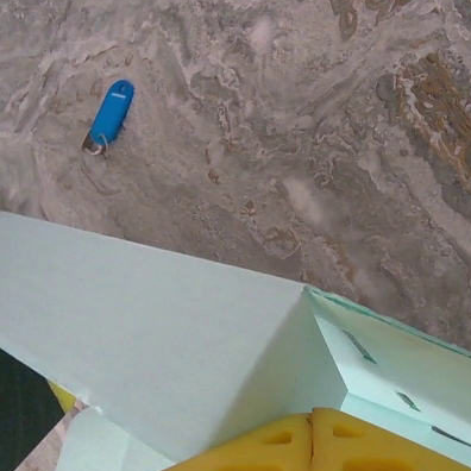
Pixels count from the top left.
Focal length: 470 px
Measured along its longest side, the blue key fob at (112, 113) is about 5.9 centimeters.
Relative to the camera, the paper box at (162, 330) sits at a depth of 9.8 centimeters.
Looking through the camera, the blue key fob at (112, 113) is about 32.0 centimeters away.
